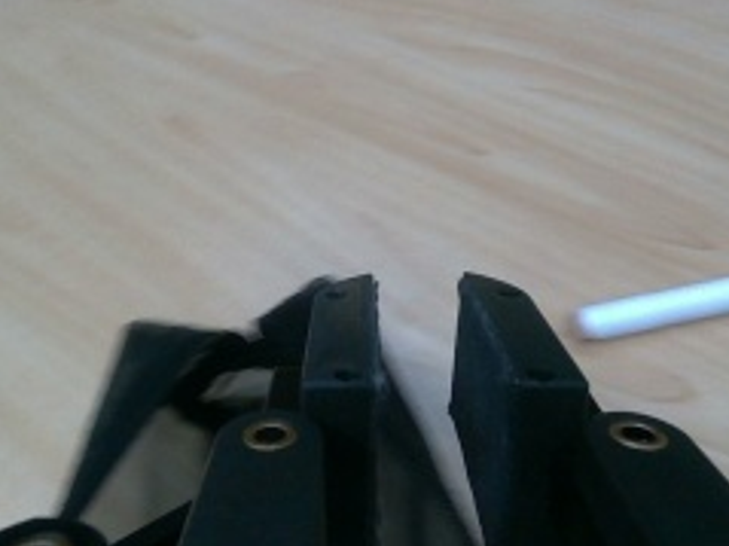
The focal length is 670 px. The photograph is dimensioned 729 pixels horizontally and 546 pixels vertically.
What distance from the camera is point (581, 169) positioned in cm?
28.5

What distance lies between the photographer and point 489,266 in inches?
10.19

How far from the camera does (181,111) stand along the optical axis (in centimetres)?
33.0

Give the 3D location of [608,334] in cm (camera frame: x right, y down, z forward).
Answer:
(8.4, 2.1, 22.9)

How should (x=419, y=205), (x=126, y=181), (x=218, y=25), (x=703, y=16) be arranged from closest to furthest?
(x=419, y=205) → (x=126, y=181) → (x=703, y=16) → (x=218, y=25)

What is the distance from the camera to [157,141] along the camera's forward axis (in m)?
0.319

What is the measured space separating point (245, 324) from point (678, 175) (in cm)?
18.7

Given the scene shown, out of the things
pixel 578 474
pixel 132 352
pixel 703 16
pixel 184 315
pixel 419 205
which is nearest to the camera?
pixel 578 474

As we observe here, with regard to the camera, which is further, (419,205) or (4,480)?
(419,205)

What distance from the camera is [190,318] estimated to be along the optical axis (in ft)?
0.839

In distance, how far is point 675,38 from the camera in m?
0.330

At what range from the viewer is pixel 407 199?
0.926 feet

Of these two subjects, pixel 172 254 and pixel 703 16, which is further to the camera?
pixel 703 16

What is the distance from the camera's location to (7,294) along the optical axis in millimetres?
271

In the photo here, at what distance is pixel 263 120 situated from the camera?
321 millimetres

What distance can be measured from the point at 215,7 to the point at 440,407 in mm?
275

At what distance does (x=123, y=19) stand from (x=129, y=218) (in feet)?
0.513

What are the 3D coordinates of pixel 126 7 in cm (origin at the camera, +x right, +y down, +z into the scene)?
(-13.9, -15.5, 39.0)

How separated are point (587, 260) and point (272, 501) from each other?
21.8cm

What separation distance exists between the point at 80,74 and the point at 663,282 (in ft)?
0.999

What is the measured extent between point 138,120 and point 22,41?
0.374 ft

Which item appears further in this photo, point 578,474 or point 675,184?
point 675,184

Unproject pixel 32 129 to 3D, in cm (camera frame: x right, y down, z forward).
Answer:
(-16.7, -7.2, 33.2)
